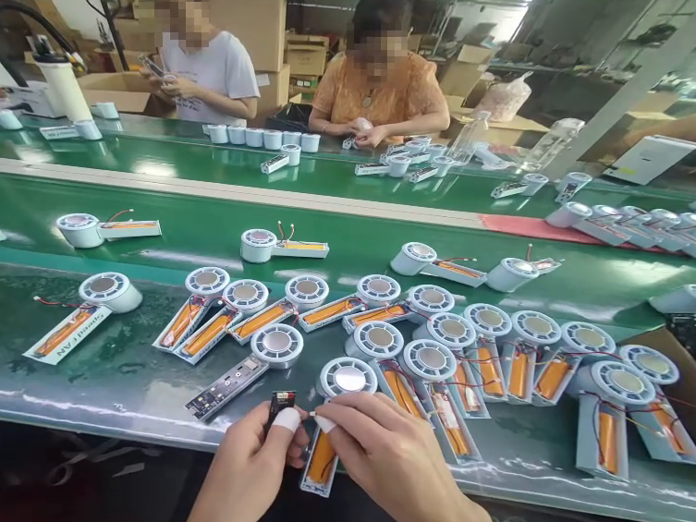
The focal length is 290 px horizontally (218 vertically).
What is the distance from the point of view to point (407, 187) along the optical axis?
983 mm

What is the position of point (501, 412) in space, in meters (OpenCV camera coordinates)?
(0.177, 0.240, 0.372)

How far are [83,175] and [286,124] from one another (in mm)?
1139

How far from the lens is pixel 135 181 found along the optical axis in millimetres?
668

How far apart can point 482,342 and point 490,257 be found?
372 mm

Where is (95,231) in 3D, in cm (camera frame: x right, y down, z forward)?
(-43.7, -7.0, 43.8)

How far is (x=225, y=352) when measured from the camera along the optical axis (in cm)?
34.1

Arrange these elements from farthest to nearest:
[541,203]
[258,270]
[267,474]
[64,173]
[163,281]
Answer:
[541,203] → [64,173] → [258,270] → [163,281] → [267,474]

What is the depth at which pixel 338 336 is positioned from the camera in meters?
0.42

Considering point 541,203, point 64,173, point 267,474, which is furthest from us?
point 541,203

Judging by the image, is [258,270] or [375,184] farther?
[375,184]

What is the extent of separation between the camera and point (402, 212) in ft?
2.45

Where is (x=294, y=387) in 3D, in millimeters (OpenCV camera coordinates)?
(-72, 223, 368)

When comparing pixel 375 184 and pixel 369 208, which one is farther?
pixel 375 184

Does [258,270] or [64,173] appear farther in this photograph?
[64,173]

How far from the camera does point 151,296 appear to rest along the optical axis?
0.39m

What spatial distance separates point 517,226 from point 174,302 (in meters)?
0.78

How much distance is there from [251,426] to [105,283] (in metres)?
0.29

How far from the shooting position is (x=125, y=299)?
33.7 cm

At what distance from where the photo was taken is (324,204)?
0.76 meters

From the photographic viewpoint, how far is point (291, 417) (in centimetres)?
25.0

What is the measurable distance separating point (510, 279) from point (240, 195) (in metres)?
0.61

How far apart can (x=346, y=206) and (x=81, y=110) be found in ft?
3.41
